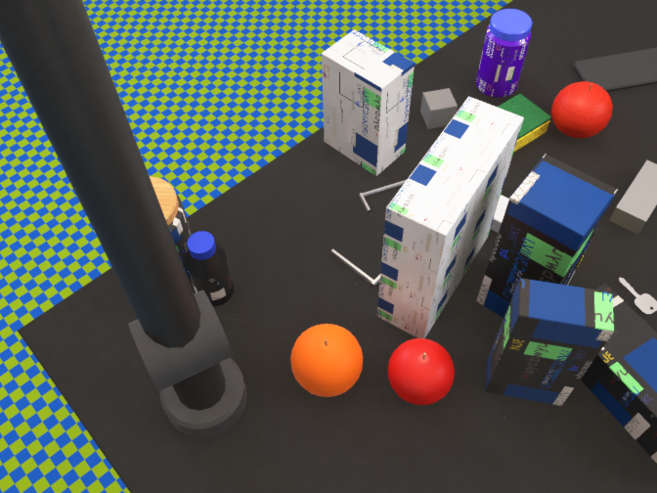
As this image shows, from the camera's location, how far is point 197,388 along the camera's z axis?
65.4 centimetres

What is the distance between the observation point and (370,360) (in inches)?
30.09

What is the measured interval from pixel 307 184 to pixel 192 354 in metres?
0.38

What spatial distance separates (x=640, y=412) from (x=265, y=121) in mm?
1612

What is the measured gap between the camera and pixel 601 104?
0.90 m

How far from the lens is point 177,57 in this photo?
2.29 meters

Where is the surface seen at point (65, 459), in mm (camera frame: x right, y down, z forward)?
(-597, 482, 1499)

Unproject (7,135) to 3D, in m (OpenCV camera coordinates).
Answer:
(-1.018, -0.351, 2.090)

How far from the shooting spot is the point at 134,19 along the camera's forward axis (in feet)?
7.93

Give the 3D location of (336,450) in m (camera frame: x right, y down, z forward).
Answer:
(0.008, 0.215, 0.706)

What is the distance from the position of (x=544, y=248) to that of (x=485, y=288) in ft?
0.41

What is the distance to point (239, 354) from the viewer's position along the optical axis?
771 mm

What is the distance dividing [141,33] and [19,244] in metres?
0.94

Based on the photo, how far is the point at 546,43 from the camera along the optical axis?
3.521ft

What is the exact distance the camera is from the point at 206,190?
1.95 meters

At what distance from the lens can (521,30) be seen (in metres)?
0.91

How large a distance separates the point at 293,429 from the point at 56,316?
32.5 centimetres
